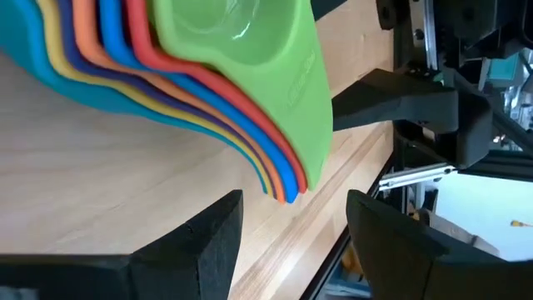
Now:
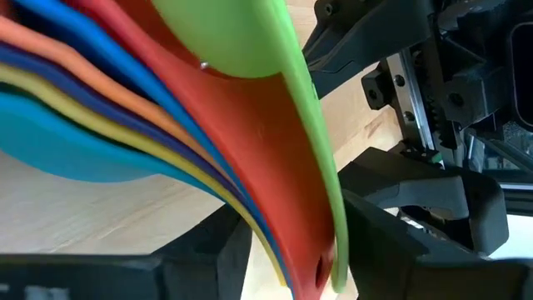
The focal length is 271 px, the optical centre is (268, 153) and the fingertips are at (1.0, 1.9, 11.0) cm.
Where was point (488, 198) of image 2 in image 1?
[478, 114]
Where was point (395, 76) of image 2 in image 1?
out of view
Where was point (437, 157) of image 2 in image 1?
[439, 76]
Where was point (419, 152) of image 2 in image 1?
[422, 72]
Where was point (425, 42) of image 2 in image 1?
out of view
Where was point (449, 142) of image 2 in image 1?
[452, 61]
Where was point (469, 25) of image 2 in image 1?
out of view
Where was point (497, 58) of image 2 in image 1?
out of view
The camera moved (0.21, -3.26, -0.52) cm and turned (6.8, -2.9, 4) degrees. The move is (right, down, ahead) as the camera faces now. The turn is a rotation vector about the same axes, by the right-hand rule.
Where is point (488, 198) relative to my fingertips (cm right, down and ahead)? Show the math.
Match in image 1: (478, 114)
Lens distortion: small
Corrected for the turn = (478, 114) rotated by (-6.8, 2.9, -4) degrees = (496, 130)
Shift in y = 130 - 198 = -68 px
Pixels from centre = 130 - 153 = -23 px
Depth = (focal length · move down - pixels from centre · move ahead) / shift = (271 · (-3.26) - (-23) · (-0.52)) / (-68) = (-883.46 - 11.96) / (-68) = -895.42 / (-68) = 13.2 cm
Right of the camera ≈ 10.9 cm
Down from the camera ≈ 2.3 cm
Offset = (right, down, depth) - fingertips = (10.9, 2.3, 13.2) - (1.0, 1.9, 11.0) = (9.9, 0.4, 2.2) cm
Between the fingers? no
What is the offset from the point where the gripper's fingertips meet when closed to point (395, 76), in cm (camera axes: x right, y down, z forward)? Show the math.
Match in image 1: out of view, so can't triangulate
Depth by eye ≈ 13.0 cm
Right of the camera = (x - centre x) · depth / focal length = (395 - 268) · 13.0 / 271 = 6.1 cm
Down from the camera = (y - centre y) · depth / focal length = (76 - 153) · 13.0 / 271 = -3.7 cm
Offset = (right, down, depth) - fingertips = (6.1, -3.7, 13.0) - (1.0, 1.9, 11.0) = (5.1, -5.6, 2.0) cm
Between the fingers? no
